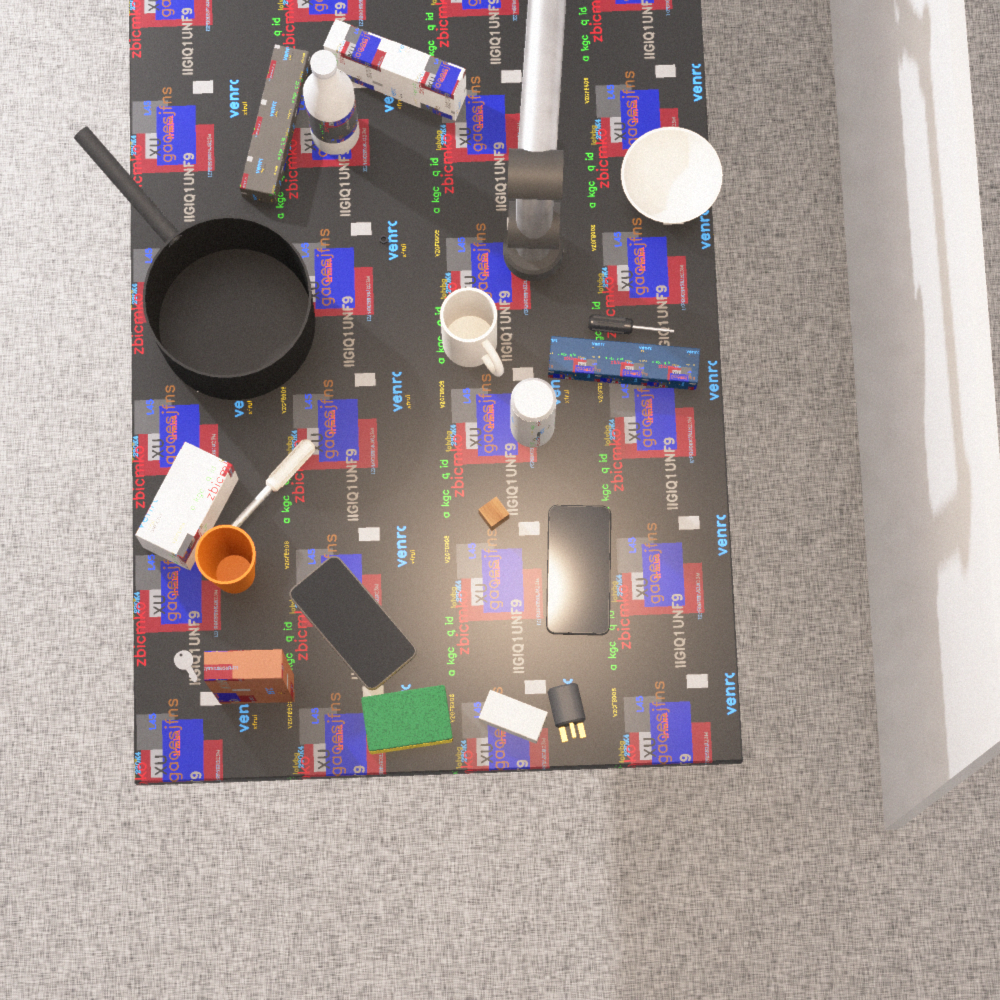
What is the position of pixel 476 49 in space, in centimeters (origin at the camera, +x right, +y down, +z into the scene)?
(-2.9, -56.3, 346.3)

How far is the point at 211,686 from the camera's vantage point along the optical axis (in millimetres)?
3151

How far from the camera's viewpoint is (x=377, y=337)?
3.381 metres

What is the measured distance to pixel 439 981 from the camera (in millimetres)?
3983

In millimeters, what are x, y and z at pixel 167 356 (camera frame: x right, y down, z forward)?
(-393, -169, 3270)

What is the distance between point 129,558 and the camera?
412.0 cm

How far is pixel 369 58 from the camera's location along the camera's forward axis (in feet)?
11.040

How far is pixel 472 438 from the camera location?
335.3 centimetres

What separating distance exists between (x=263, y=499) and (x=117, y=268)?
1007mm

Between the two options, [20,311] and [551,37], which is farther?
[20,311]

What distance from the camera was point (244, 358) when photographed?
11.061ft

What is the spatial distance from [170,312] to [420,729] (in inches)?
23.75

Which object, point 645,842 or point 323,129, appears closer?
point 323,129

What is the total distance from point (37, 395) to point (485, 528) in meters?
1.103

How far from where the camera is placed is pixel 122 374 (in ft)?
13.723

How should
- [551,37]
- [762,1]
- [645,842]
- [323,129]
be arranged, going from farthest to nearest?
[762,1]
[645,842]
[323,129]
[551,37]

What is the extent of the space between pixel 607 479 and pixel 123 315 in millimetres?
1140
